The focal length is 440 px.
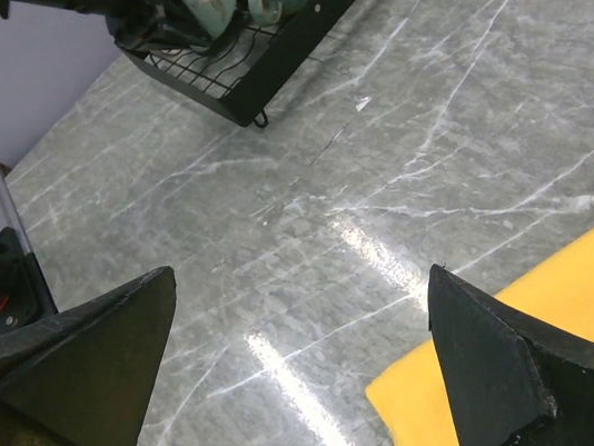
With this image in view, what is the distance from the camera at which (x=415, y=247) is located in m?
0.368

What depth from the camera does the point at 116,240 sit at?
1.820 ft

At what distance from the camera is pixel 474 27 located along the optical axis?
0.442m

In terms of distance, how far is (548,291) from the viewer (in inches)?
10.94

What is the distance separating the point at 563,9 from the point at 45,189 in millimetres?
722

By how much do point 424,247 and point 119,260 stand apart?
36.4 cm

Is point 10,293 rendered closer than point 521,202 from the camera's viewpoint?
No

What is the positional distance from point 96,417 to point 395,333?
27.9 centimetres

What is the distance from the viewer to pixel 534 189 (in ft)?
1.124

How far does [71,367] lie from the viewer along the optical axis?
0.089 metres

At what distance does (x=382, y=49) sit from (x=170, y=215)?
312mm

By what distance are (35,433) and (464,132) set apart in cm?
39.3

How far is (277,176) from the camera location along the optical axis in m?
0.476

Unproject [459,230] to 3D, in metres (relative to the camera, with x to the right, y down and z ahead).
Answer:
(0.135, 0.006, 0.356)

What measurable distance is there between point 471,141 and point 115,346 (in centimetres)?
36.0

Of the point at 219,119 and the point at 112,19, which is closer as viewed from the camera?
the point at 112,19

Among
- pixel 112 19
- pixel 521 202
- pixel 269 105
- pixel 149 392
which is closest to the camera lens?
pixel 149 392

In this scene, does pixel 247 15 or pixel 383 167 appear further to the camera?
pixel 247 15

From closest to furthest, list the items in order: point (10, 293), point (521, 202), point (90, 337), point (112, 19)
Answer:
point (90, 337)
point (521, 202)
point (112, 19)
point (10, 293)

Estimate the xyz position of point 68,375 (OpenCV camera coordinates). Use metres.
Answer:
(-0.045, 0.030, 0.088)

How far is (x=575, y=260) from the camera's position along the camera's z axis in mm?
277

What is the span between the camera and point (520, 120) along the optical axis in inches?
14.73

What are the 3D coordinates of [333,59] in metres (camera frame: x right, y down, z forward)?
(0.043, -0.194, 0.517)
